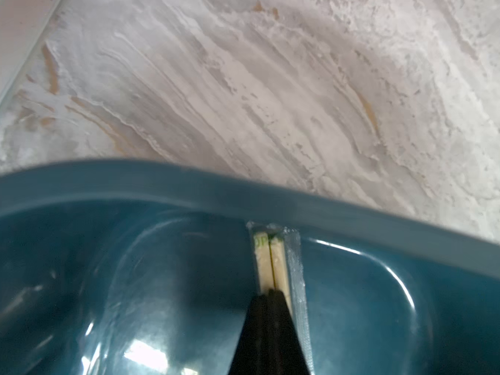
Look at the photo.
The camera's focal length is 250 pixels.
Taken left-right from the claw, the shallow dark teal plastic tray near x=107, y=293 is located 6.2 cm left.
